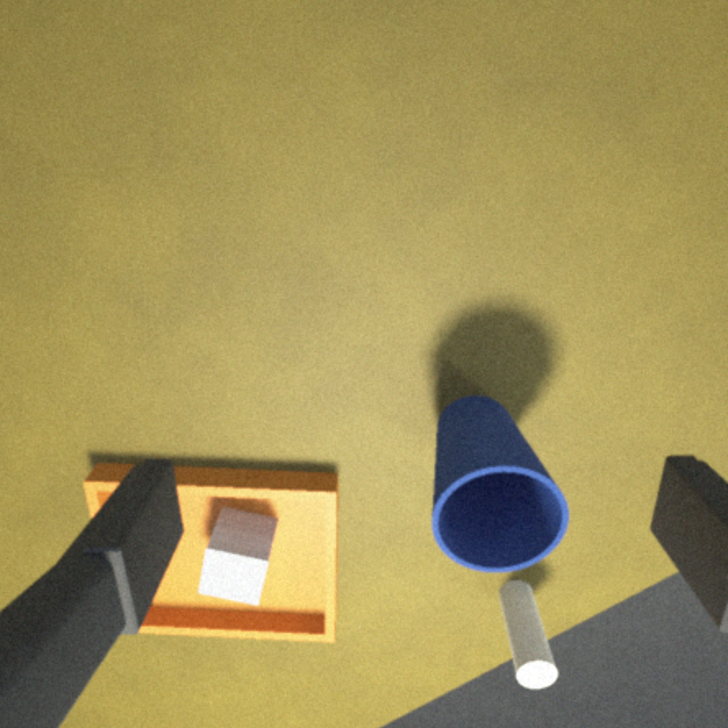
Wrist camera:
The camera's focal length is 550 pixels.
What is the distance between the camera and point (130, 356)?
The distance from the camera to point (130, 356) is 0.329 meters.
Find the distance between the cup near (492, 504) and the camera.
Along the camera's viewing axis, the cup near (492, 504) is 0.314 meters out.
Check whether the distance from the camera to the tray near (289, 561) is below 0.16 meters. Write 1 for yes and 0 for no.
0
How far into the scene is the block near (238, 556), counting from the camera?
The block near (238, 556) appears at a camera distance of 0.339 meters.
